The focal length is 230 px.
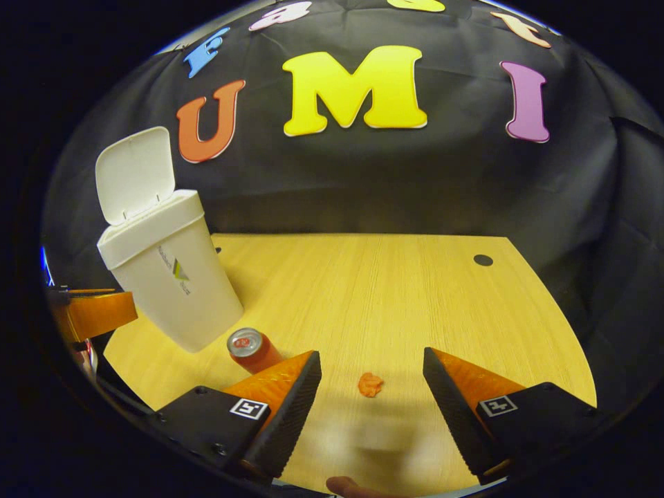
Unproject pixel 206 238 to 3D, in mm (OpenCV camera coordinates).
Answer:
(-207, -21, 318)

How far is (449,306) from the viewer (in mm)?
355

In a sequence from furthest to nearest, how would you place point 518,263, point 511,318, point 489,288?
point 518,263, point 489,288, point 511,318

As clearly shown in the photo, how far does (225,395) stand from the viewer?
2.82 inches

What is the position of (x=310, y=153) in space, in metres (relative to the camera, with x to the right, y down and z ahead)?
(-0.063, -0.273, 0.514)

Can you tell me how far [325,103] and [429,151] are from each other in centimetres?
28.7

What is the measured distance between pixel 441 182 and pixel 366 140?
0.222 metres

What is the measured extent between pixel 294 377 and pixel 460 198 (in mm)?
577

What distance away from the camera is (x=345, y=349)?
1.047ft

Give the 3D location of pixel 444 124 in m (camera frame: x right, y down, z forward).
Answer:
(0.240, -0.334, 0.383)

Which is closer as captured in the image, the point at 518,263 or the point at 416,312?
the point at 416,312

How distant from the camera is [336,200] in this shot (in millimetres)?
591

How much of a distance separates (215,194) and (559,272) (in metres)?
1.293

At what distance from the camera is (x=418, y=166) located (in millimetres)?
467

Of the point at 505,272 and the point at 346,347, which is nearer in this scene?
the point at 346,347

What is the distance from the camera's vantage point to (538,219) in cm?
43.6

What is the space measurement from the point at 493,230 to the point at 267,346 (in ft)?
2.160

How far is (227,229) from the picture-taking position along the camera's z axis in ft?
2.494

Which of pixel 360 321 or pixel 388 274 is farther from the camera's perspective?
pixel 388 274

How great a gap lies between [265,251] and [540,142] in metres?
0.863

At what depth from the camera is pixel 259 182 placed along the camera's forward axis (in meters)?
0.600

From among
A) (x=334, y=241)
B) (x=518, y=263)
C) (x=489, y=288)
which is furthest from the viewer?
(x=334, y=241)

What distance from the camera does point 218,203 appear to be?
67.8 cm
